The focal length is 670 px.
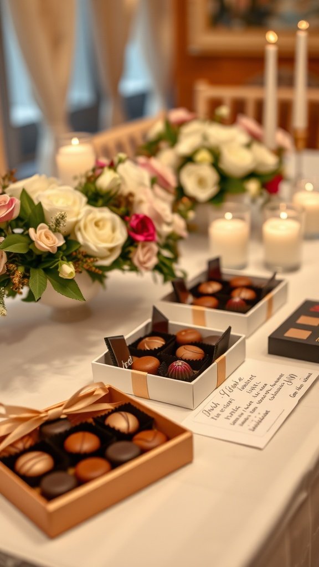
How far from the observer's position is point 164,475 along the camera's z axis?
0.83 meters

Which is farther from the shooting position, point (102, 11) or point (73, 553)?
point (102, 11)

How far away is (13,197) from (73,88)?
4.31 m

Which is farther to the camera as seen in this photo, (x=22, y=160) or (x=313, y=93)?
(x=22, y=160)

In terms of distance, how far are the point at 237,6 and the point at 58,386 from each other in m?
3.13

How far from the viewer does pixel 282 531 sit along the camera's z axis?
2.61 feet

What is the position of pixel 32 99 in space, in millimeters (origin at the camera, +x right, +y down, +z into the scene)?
(-787, -1144, 4160)

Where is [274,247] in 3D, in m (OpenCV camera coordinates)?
(0.26, -0.08, 1.52)

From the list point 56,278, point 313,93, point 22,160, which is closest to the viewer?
point 56,278

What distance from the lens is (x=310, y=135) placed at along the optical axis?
11.9 ft

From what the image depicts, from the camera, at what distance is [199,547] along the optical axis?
71 centimetres

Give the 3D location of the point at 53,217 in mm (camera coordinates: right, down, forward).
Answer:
(-180, -111, 1135)

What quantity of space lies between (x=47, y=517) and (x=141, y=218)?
2.06ft

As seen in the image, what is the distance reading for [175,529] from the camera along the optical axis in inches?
29.2

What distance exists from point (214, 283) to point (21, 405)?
0.49 m

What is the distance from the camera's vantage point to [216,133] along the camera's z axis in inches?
66.6

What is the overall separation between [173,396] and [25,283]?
12.3 inches

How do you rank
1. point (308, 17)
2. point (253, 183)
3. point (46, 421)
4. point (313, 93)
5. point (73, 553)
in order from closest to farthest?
point (73, 553), point (46, 421), point (253, 183), point (313, 93), point (308, 17)

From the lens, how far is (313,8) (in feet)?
11.4

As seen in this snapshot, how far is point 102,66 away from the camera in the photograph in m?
4.69

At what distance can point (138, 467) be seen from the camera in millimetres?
791

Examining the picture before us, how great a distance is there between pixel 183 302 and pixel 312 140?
268 cm

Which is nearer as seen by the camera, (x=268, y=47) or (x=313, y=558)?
(x=313, y=558)
